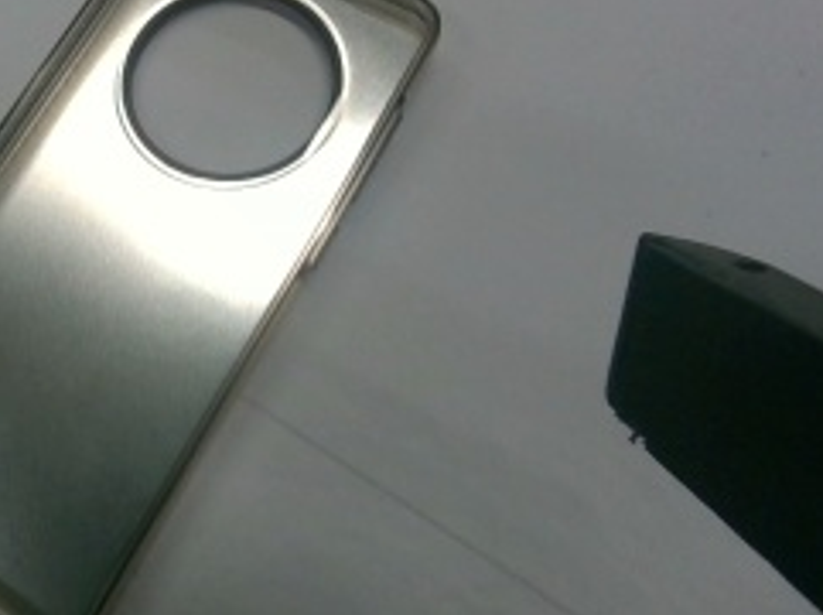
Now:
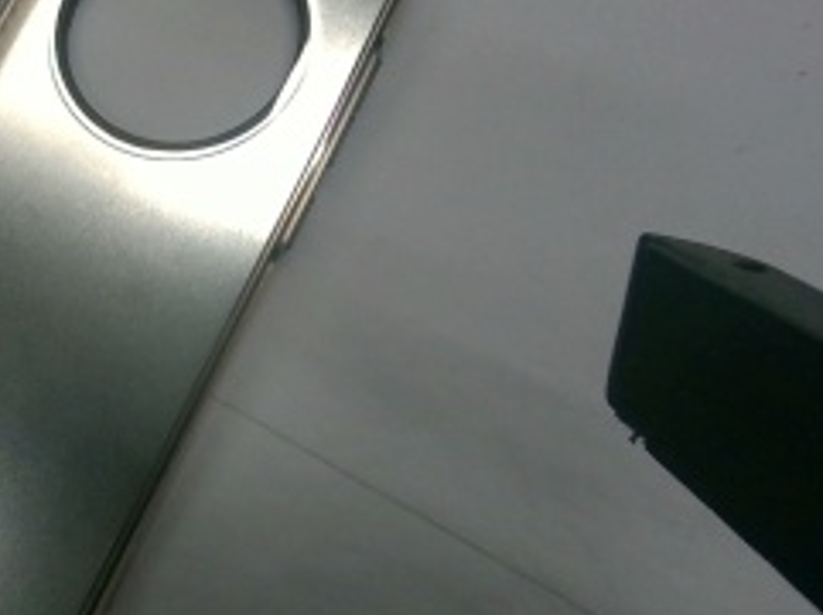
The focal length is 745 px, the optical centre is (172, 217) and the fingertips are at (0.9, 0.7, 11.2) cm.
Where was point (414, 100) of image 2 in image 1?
[430, 152]
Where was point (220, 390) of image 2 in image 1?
[245, 390]
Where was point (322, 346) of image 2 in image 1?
[338, 357]
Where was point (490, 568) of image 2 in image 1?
[476, 562]
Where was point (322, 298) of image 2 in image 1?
[341, 316]
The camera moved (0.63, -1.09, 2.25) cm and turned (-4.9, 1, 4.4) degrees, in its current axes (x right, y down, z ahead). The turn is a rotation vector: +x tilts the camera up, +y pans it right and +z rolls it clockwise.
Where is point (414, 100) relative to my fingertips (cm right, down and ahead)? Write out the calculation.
In image 1: (430, 152)
Lens distortion: small
With the camera's turn undone = (430, 152) rotated by (4.9, -1, -4.4) degrees = (410, 68)
Disparity in y = 68 - 100 = -32 px
Pixels from centre = 68 - 217 = -149 px
Depth = (focal length · move down - pixels from centre · move ahead) / disparity = (745 · (-1.09) - (-149) · 2.25) / (-32) = (-812.05 - (-335.25)) / (-32) = -476.8 / (-32) = 14.9 cm
Right of the camera = (x - centre x) · depth / focal length = (414 - 172) · 14.9 / 745 = 4.8 cm
Down from the camera = (y - centre y) · depth / focal length = (100 - 217) · 14.9 / 745 = -2.3 cm
From the fingertips = (right, down, depth) - fingertips = (4.8, -2.3, 14.9) - (0.9, 0.7, 11.2) = (3.9, -3.0, 3.7) cm
Between the fingers? no
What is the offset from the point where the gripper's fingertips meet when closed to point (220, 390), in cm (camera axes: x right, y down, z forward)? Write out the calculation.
In image 1: (245, 390)
Lens distortion: small
With the camera's turn undone = (245, 390) rotated by (4.9, -1, -4.4) degrees = (241, 318)
Disparity in y = 318 - 390 = -72 px
Pixels from centre = 318 - 217 = 101 px
Depth = (focal length · move down - pixels from centre · move ahead) / disparity = (745 · (-1.09) - 101 · 2.25) / (-72) = (-812.05 - 227.25) / (-72) = -1039.3 / (-72) = 14.4 cm
Right of the camera = (x - centre x) · depth / focal length = (220 - 172) · 14.4 / 745 = 0.9 cm
Down from the camera = (y - centre y) · depth / focal length = (390 - 217) · 14.4 / 745 = 3.3 cm
From the fingertips = (right, down, depth) - fingertips = (0.9, 3.3, 14.4) - (0.9, 0.7, 11.2) = (0.0, 2.6, 3.2) cm
Between the fingers? no
